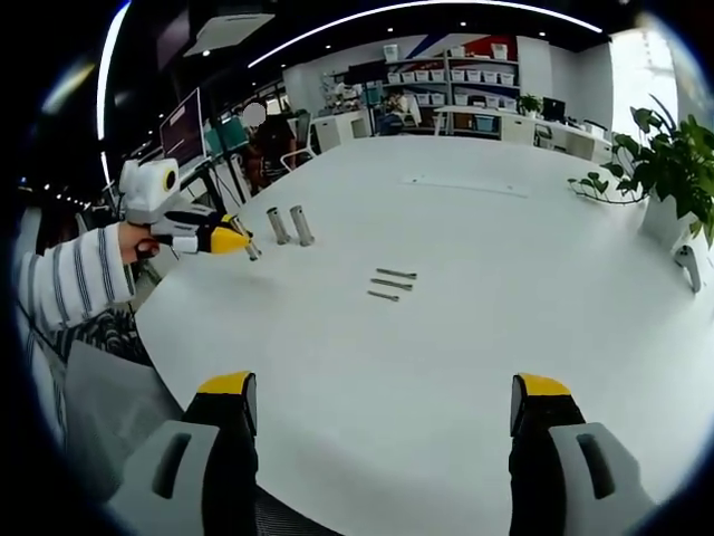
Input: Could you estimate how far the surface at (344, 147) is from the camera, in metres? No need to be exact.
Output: 0.92 metres
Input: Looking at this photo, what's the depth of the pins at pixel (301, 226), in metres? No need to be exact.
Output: 0.35 metres
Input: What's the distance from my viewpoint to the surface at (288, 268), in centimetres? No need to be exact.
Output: 34 centimetres
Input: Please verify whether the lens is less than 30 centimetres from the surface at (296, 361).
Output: Yes
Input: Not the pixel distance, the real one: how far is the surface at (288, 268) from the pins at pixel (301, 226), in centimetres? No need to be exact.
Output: 7 centimetres
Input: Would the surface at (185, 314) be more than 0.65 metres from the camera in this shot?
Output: No
